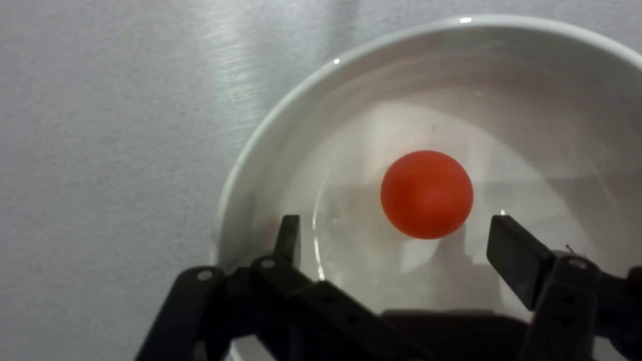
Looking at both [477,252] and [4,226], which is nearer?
[477,252]

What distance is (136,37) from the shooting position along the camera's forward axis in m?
0.192

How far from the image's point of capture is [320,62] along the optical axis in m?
0.188

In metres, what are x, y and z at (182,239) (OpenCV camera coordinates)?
(-0.083, 0.034, 0.217)

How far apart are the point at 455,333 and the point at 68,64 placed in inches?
8.79

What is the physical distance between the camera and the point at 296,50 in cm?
18.7

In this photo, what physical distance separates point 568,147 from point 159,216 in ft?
0.691

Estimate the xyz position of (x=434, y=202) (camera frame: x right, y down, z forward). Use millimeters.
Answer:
(48, 9, 158)

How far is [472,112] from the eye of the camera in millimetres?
169

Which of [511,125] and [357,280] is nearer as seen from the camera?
[511,125]

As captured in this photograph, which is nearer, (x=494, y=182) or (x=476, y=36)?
(x=476, y=36)

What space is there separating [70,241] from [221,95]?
0.430ft

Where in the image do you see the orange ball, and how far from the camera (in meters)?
[426,195], 0.158 meters

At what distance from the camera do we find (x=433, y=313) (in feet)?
0.318

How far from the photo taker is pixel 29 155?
211 millimetres

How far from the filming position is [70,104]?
0.202m

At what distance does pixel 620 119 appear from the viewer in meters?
0.129

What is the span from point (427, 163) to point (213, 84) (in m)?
0.117
